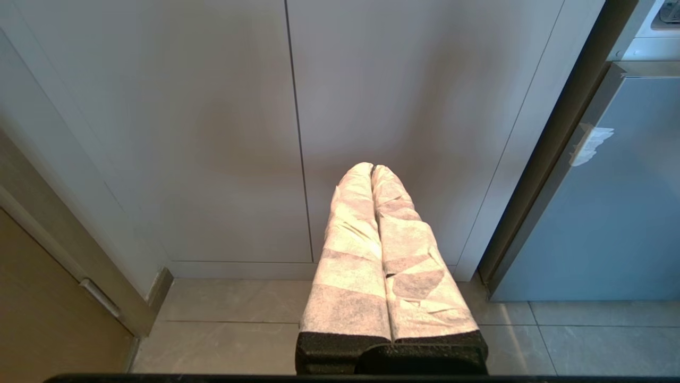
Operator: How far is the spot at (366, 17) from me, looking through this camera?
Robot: Roughly 58.1 cm.
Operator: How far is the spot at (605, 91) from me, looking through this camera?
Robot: Roughly 61.7 cm.
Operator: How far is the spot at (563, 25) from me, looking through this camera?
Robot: Roughly 59.5 cm.
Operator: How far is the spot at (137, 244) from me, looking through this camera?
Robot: Roughly 96.4 cm.
